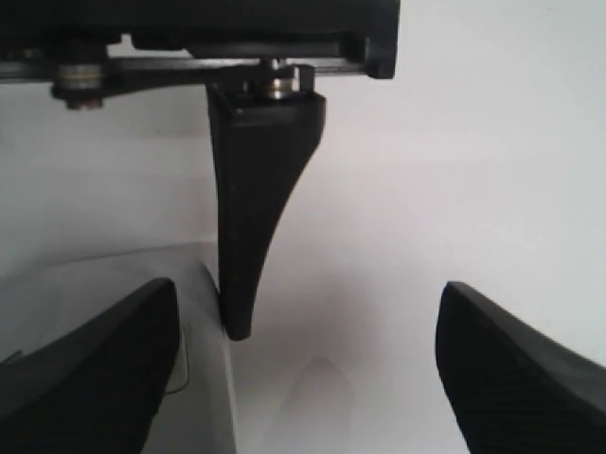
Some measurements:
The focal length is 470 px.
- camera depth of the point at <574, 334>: 0.166 m
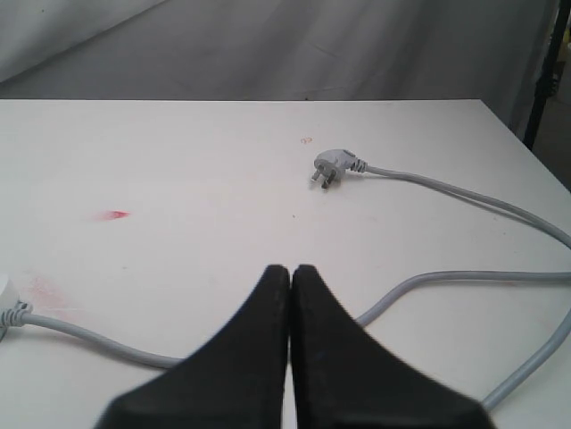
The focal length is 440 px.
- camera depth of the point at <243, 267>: 0.375 m
